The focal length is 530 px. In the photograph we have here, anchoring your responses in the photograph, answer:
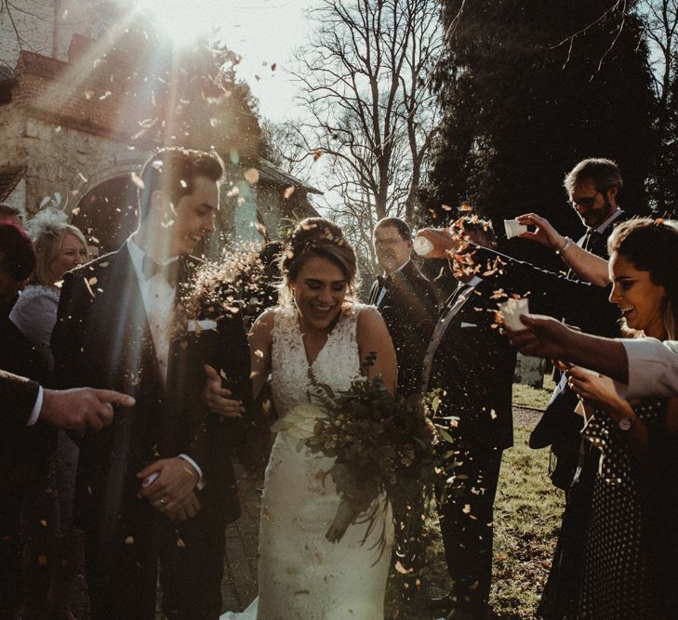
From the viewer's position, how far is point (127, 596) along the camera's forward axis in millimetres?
2629

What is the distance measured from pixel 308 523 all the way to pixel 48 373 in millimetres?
1671

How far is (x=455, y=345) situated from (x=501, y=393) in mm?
488

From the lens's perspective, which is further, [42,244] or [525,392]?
[525,392]

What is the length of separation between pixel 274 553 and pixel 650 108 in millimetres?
19150

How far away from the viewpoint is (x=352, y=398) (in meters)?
2.79

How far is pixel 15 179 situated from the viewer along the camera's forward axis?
35.9 ft

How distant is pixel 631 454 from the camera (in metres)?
2.19

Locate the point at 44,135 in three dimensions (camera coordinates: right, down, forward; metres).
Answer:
(-6.52, -3.86, 11.70)

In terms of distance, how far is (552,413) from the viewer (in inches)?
136

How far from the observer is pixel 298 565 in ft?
9.74

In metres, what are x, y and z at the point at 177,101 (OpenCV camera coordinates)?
(-1.28, -1.65, 4.20)

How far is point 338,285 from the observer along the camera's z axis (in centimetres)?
330

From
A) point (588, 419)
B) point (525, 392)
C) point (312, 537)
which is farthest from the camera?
point (525, 392)

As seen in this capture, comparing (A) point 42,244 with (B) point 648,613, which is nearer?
(B) point 648,613

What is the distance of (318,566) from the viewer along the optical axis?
9.68 ft

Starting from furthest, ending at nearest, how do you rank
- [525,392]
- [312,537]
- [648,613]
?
1. [525,392]
2. [312,537]
3. [648,613]

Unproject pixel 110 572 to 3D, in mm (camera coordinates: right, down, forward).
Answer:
(-1132, 1298, 2621)

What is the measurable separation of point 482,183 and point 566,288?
1547cm

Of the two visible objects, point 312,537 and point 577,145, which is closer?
point 312,537

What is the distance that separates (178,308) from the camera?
2.89m

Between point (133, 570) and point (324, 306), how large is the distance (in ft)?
5.73

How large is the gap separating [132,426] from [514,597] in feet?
10.8
